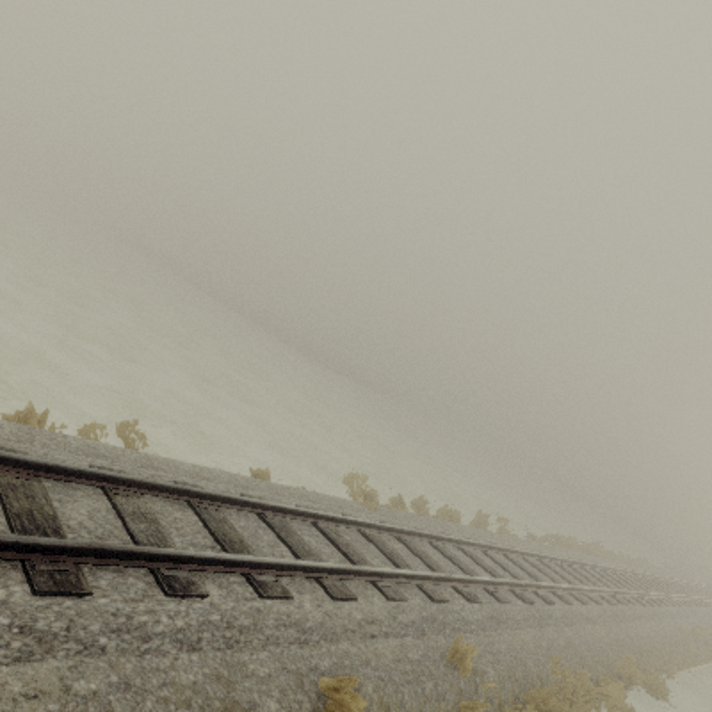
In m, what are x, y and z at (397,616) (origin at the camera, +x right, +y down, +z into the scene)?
(0.59, 3.93, 8.48)

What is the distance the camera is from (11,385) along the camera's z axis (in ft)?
37.1

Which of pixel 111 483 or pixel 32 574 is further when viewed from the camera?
pixel 111 483

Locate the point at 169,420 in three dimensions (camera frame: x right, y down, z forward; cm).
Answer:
(-503, 177, 1463)

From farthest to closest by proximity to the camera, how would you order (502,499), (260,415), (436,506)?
(502,499) > (436,506) > (260,415)

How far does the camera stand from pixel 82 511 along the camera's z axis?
19.9 feet

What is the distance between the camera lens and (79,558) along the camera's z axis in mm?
5107

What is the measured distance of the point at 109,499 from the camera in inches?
260

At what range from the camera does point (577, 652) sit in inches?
492

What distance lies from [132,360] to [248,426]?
4508 millimetres

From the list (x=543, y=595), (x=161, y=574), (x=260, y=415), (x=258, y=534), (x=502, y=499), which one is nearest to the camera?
(x=161, y=574)

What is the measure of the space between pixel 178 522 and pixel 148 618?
214 centimetres

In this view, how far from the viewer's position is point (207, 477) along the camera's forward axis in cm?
961

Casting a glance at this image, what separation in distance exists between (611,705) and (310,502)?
6.88 metres

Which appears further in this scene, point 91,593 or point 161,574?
point 161,574

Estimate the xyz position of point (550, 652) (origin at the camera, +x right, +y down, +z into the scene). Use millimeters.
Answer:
(3729, 5842, 11478)

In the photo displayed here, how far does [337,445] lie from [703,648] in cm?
1574

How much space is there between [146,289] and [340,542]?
32.5 metres

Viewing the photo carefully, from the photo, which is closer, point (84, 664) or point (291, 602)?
point (84, 664)

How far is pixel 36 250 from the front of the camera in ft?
92.7
